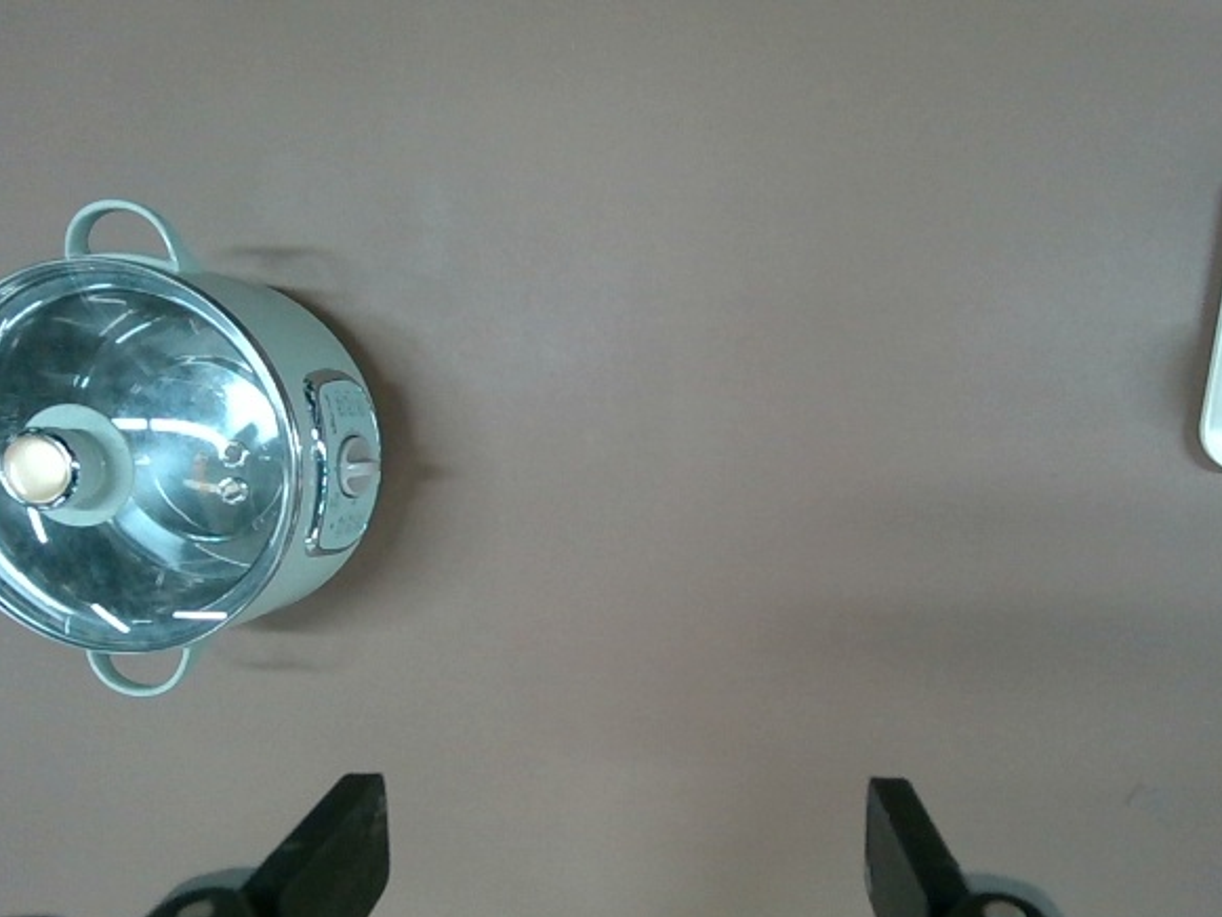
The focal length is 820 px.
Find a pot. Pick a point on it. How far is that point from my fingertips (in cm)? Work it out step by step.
Where the fingertips would meet: pixel (626, 822), depth ≈ 16.4 cm
Pot: pixel (192, 442), depth ≈ 56.3 cm
Forward = object depth - fingertip depth = 56.3 - 16.4 = 39.9 cm
Right of the fingertips ≈ -32.7 cm
Down from the fingertips ≈ -11.2 cm
Total distance = √(forward² + right² + down²) = √(39.9² + (-32.7)² + (-11.2)²) = 52.8 cm
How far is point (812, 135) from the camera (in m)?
0.571
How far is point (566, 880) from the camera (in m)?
0.661
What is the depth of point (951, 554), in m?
0.607
